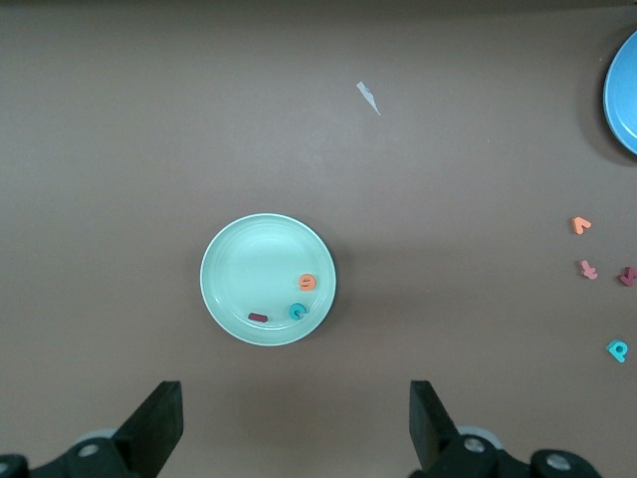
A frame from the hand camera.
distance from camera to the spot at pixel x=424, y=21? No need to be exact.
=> Maybe 53 cm.
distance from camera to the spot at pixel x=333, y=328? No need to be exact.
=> Maybe 60 cm.
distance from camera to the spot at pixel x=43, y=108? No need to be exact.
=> Maybe 56 cm.
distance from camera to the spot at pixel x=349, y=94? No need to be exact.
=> Maybe 55 cm.
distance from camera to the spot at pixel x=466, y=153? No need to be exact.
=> Maybe 56 cm.
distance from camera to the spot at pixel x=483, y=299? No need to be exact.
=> Maybe 59 cm.
